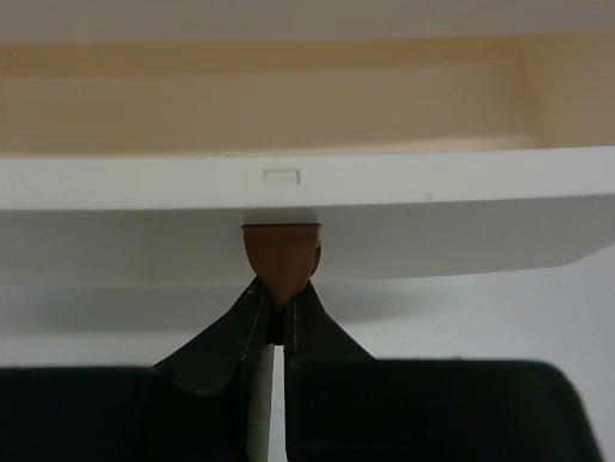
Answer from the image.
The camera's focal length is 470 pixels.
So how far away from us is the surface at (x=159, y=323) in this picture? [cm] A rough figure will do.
32 cm.
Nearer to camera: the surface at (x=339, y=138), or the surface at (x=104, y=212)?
The surface at (x=104, y=212).
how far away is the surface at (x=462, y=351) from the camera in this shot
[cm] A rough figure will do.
32 cm.
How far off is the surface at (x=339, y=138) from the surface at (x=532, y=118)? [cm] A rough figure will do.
10 cm.
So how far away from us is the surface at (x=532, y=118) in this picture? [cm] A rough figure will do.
23 cm.
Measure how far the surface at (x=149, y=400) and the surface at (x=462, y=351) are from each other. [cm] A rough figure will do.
32 cm.
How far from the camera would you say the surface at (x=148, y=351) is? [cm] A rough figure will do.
31 cm.
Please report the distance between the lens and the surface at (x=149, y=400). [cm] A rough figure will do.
4 cm.
